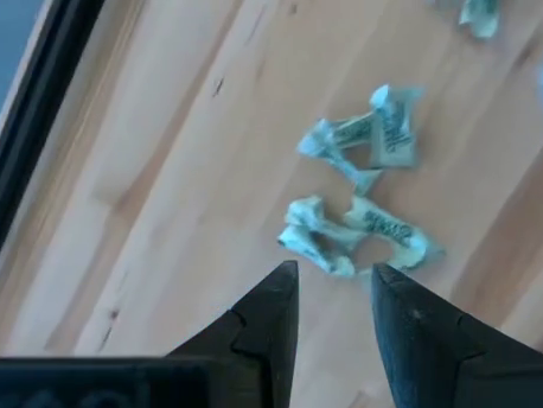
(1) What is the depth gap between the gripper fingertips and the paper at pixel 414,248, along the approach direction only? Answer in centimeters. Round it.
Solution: The paper at pixel 414,248: 13 cm.
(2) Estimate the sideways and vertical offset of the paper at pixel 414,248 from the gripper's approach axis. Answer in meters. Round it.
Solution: It's 0.06 m right and 0.05 m down.
